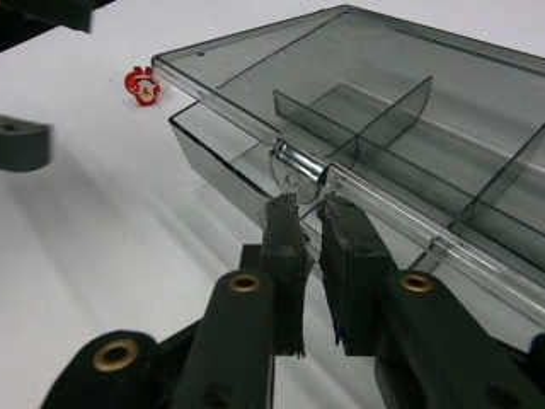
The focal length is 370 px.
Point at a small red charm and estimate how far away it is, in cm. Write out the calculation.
Pixel: (140, 82)
Edges: (133, 68), (150, 103)
Size in the image = √((150 - 133)² + (103 - 68)²) = 39 px
Real size ≈ 2.5 cm
Depth = focal length · real size / size in the image = 370 · 2.5 / 39 = 23.7 cm
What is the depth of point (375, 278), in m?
0.072
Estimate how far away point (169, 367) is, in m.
0.062
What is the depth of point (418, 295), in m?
0.064
